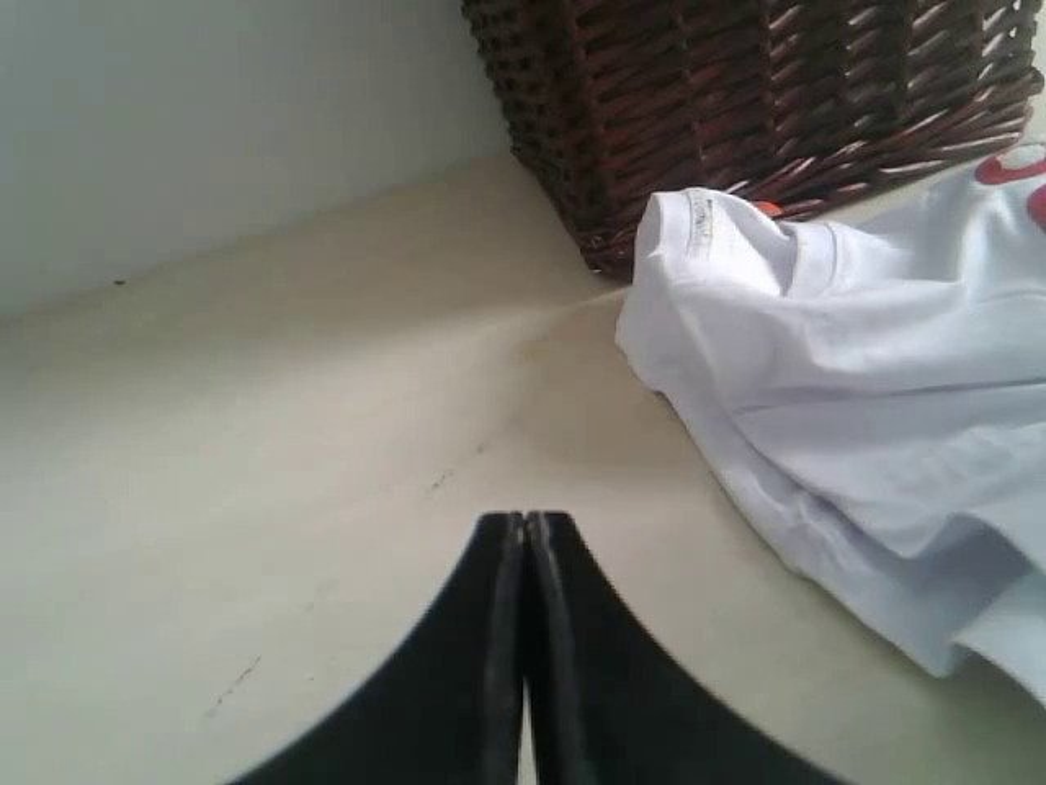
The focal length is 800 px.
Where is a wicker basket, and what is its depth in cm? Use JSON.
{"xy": [804, 107], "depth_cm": 42.6}
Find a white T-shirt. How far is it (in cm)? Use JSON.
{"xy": [852, 372], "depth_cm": 29.3}
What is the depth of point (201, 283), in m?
0.62
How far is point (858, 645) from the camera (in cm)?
26.7
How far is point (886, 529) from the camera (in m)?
0.28
